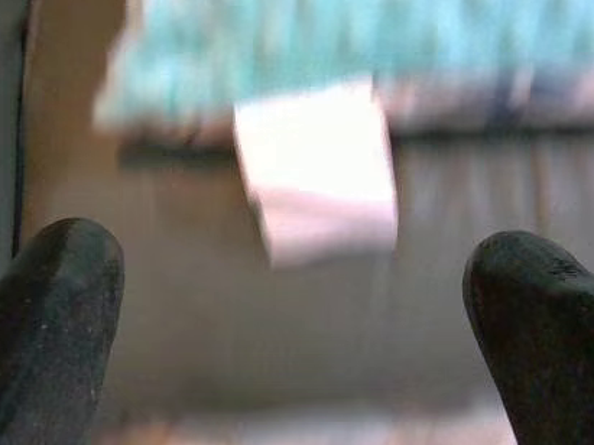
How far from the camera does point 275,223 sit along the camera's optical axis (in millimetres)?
222

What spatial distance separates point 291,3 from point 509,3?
0.070 metres

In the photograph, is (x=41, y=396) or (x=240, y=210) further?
(x=240, y=210)

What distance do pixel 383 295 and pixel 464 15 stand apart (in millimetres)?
111

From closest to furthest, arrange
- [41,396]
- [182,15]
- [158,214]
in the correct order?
[41,396] → [182,15] → [158,214]

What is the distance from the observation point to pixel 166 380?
0.870ft

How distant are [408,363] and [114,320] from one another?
186 millimetres

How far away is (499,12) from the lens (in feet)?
0.637

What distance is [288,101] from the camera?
0.201 m

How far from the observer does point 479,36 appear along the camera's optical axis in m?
0.197

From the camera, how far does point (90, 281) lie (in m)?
0.082

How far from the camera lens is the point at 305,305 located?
0.243 m

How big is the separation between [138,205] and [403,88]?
0.365ft

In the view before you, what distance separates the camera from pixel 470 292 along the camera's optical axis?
0.104m

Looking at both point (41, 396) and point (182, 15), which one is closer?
point (41, 396)

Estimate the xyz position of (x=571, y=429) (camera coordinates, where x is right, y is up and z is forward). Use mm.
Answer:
(33, -25, 75)

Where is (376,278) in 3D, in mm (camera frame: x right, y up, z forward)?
(32, -22, 242)

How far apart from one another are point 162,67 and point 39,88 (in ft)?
0.247

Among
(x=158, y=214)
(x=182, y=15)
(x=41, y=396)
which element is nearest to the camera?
(x=41, y=396)

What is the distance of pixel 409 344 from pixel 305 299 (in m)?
0.050

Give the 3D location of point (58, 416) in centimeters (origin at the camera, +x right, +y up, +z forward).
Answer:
(-2.9, -2.3, 7.0)

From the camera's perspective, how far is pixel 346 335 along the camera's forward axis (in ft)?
0.820

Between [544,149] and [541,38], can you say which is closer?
[541,38]
